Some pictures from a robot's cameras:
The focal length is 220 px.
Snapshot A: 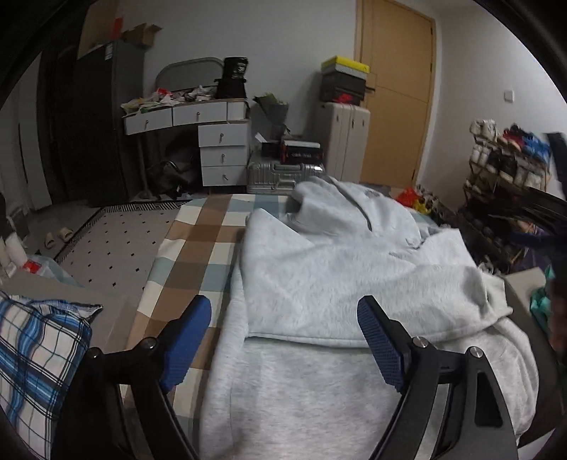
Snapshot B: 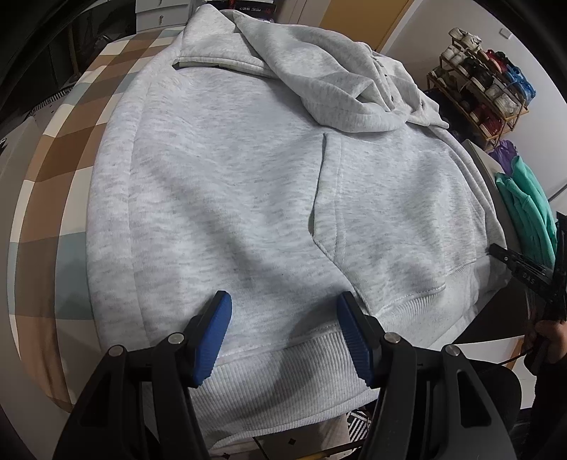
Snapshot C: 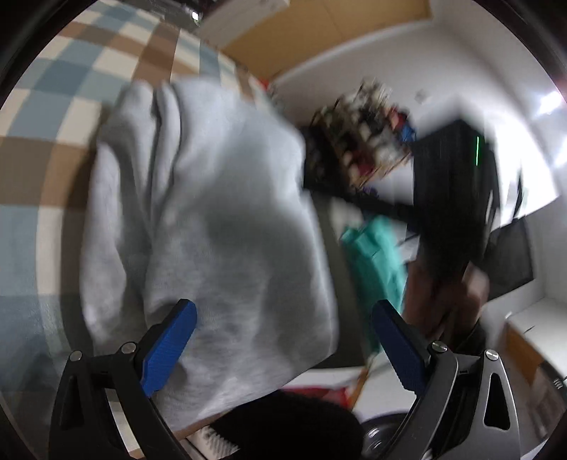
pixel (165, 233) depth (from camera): 0.12 metres.
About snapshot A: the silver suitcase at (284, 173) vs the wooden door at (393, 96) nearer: The silver suitcase.
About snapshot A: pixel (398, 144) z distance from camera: 1.79 metres.
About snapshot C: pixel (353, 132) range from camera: 1.25 metres.
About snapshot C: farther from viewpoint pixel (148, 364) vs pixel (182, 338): Pixel (182, 338).
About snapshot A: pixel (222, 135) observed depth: 1.27 metres.
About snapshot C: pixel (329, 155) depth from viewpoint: 1.37 metres.
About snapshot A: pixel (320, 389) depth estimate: 0.20 metres.
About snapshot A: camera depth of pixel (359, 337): 0.26 metres.
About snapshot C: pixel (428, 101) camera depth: 1.21 metres.
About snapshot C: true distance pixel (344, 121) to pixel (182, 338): 1.53 metres.
